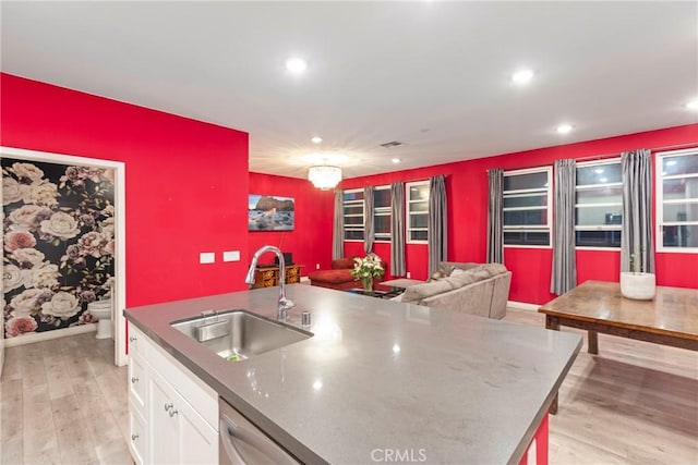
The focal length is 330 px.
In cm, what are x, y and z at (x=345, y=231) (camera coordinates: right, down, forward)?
(-10, -3, 851)

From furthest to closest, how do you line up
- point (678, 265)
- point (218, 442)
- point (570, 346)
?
1. point (678, 265)
2. point (570, 346)
3. point (218, 442)

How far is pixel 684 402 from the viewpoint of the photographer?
8.42 feet

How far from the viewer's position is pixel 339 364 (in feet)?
3.67

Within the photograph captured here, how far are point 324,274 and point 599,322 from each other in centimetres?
482

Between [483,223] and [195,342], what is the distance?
18.4 ft

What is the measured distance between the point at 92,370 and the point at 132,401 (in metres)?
1.92

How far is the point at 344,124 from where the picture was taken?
4117 millimetres

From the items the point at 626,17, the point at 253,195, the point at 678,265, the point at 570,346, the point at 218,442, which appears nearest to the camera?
the point at 218,442

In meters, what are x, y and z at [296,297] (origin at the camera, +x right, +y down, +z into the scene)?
(-0.35, 0.43, 2.17)

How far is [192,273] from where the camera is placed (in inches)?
152

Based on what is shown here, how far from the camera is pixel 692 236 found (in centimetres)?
416

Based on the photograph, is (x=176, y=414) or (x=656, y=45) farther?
(x=656, y=45)

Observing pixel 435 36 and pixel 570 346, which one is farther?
pixel 435 36

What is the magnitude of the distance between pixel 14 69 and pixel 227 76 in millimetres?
1679

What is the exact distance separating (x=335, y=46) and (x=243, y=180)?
2440 millimetres

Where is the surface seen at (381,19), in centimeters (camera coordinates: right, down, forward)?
(20, -134, 207)

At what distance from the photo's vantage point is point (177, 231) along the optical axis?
372cm

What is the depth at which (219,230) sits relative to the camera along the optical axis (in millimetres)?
4113

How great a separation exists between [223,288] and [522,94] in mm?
3968

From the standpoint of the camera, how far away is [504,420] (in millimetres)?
795

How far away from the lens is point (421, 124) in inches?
162
